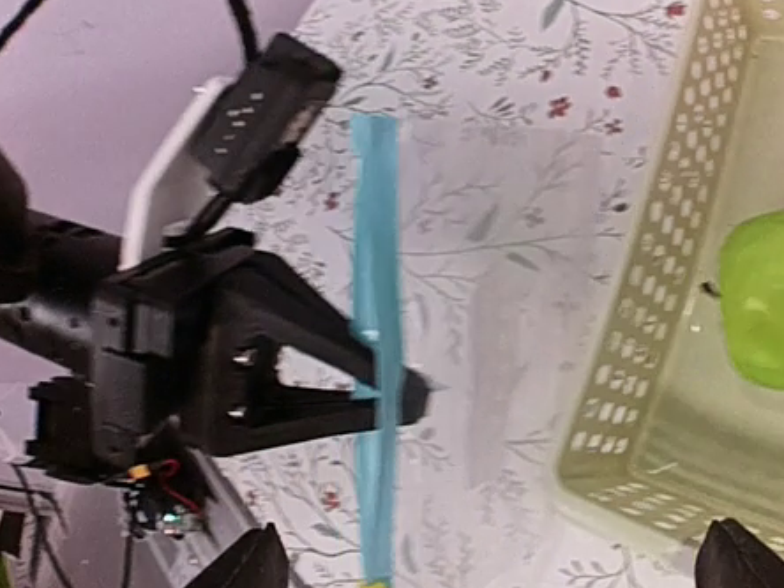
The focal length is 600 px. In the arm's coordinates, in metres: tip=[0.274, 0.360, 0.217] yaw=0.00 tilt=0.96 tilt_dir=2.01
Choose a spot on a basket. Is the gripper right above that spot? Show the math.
Basket: at (675, 447)
Going straight down, the gripper lands at: (720, 498)
Error right in the image ~ -0.022 m
Error up in the image ~ 0.028 m
Image right, in the arm's axes = (cos(yaw), sin(yaw)) = (cos(0.00), sin(0.00)) = (1.000, 0.000)
Image up, in the arm's axes = (-sin(yaw), cos(yaw)) = (0.000, 1.000)
Move = error right * image right + error up * image up = -0.022 * (1.000, 0.000) + 0.028 * (0.000, 1.000) = (-0.022, 0.028) m
Goal = tip + move = (0.274, 0.360) + (-0.022, 0.028) = (0.252, 0.388) m
Distance to move = sqrt((-0.022)**2 + 0.028**2) = 0.036 m
Lined up (within 0.02 m)? 0.036 >= 0.02, so no
